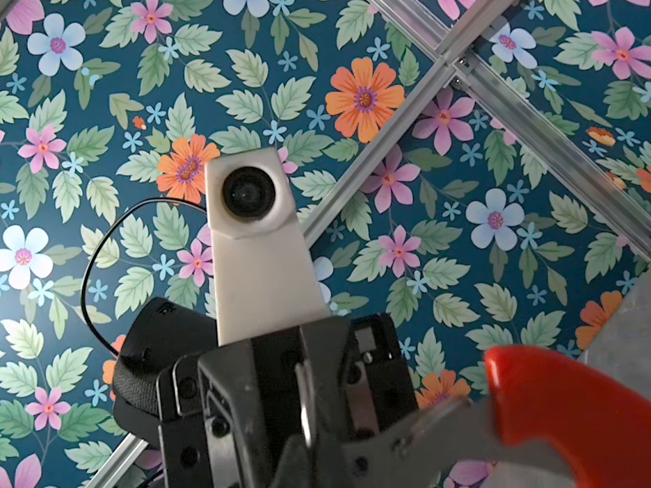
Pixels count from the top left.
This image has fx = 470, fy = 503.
### Give me the depth of pixel (289,228).
18.6 cm

### Need depth of pixel (568,240) from the camera.
73.1 cm

### How far back from the lens is pixel (311,167)?
70.5 cm

